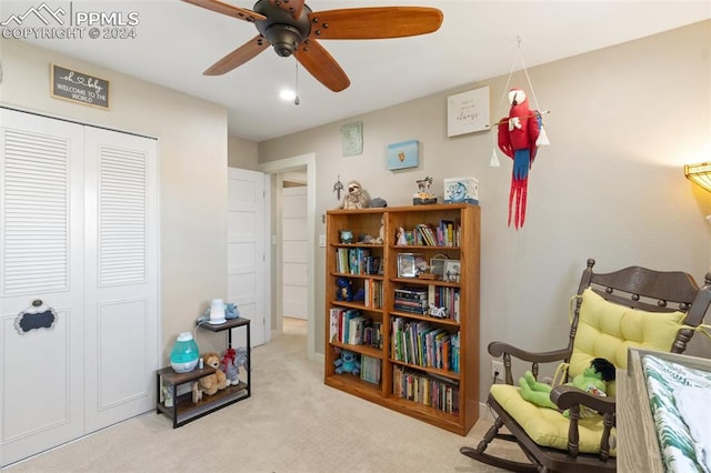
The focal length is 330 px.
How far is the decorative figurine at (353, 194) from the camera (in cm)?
290.4
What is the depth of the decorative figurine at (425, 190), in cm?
249.9
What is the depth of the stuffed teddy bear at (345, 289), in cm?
299.3
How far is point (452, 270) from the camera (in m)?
2.37
